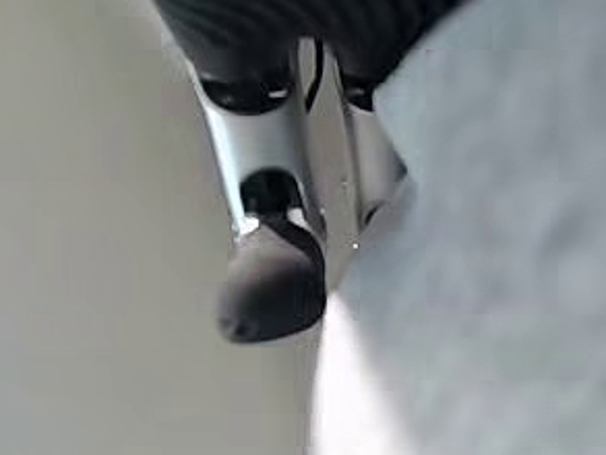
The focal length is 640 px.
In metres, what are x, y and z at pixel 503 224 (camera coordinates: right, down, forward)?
(0.023, -0.001, 0.073)

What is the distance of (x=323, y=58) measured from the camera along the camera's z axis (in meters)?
0.117

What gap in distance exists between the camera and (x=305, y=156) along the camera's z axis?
0.113 metres

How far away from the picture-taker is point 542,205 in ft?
0.226

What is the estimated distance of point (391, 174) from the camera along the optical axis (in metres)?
0.097

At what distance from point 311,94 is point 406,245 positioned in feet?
0.132

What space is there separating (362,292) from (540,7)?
42mm

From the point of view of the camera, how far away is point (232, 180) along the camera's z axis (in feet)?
0.375

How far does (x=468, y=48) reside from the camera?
78 millimetres

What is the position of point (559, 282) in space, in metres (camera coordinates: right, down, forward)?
(0.027, 0.006, 0.066)

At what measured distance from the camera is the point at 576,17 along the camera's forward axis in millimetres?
67

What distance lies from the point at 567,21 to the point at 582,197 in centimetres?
1.9

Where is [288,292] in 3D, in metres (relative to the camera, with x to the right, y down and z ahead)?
(-0.002, 0.010, 0.100)

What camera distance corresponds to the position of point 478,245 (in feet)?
0.246

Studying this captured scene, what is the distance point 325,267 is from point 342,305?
0.066ft

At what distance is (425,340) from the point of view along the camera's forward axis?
0.260 feet
